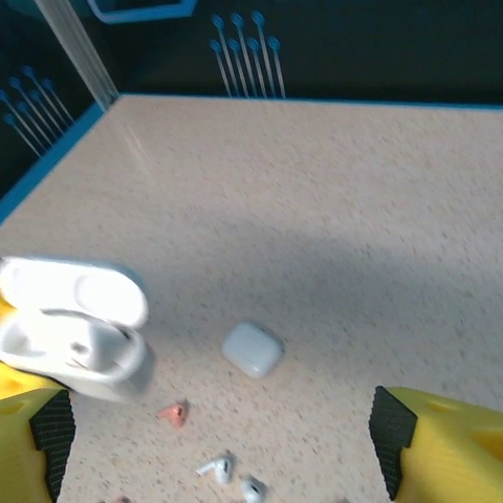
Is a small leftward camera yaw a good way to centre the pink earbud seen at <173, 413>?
yes

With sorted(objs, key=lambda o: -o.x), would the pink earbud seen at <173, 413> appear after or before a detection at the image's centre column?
after

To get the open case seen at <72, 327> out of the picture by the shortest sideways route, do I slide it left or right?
left

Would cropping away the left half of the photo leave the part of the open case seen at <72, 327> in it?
no

